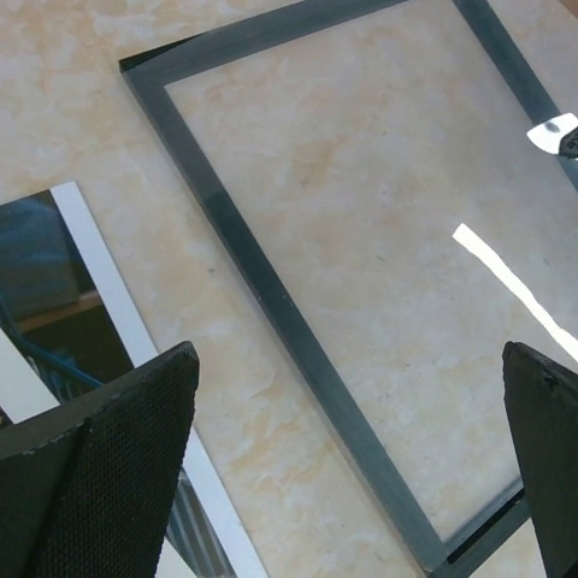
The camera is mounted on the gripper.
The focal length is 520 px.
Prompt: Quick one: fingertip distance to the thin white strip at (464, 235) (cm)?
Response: It's 31 centimeters.

